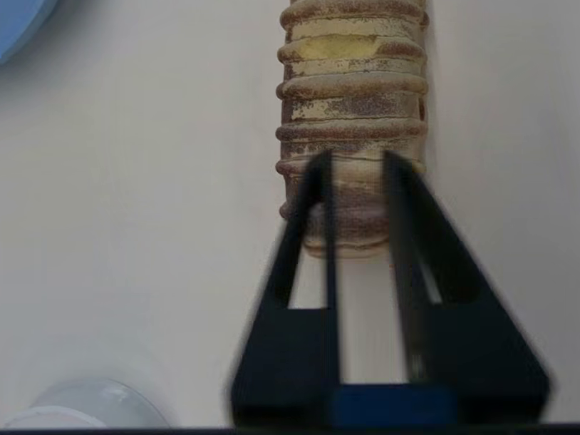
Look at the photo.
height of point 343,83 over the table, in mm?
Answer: 45 millimetres
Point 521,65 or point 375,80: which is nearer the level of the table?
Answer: Point 521,65
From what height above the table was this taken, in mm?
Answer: 234 millimetres
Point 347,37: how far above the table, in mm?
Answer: 41 millimetres
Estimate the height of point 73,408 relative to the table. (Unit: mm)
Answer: 31 millimetres
